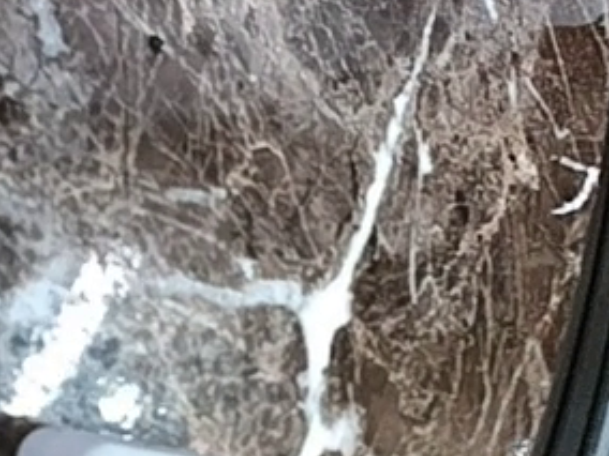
Identify whichever of the point at (558, 305) and the point at (404, 285) lies farther from the camera. Reply in plain English.
Answer:
It would be the point at (558, 305).
Identify whichever of the point at (104, 424) and the point at (502, 163) lies farther from the camera. Reply in plain English.
Answer:
It would be the point at (502, 163).
Identify whichever of the point at (468, 326) and the point at (346, 28) lies farther from the camera. Reply in plain English.
Answer:
It would be the point at (468, 326).
Looking at this photo, what's the depth of the point at (204, 63), in cm? Reply in plain English.
Answer:
It's about 13.9 cm away.
Not the pixel distance, the real one: how far is the point at (346, 28) from the point at (104, 424), in cm? Reply in plain English.
Answer:
10.8 cm or so.
